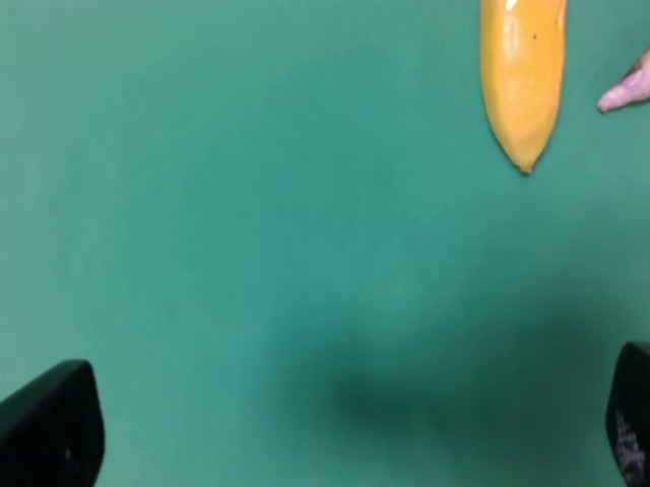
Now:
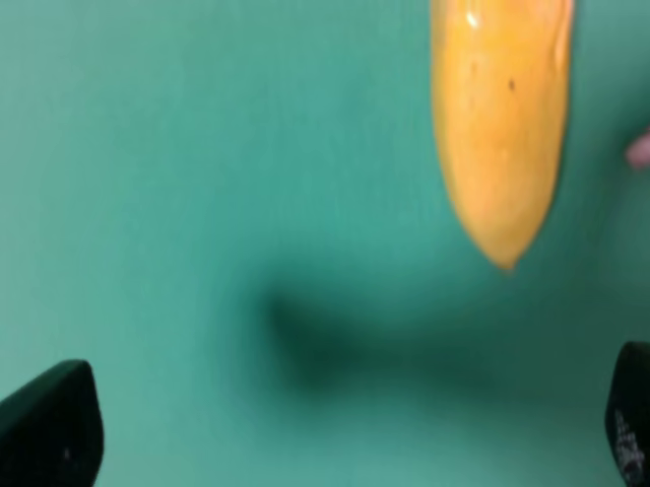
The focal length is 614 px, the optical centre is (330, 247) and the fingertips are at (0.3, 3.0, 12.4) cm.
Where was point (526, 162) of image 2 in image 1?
[544, 87]
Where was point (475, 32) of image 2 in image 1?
[513, 6]
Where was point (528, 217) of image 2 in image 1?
[543, 127]
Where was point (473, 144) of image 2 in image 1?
[511, 74]
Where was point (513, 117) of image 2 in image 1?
[536, 57]
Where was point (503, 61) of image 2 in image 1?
[529, 22]
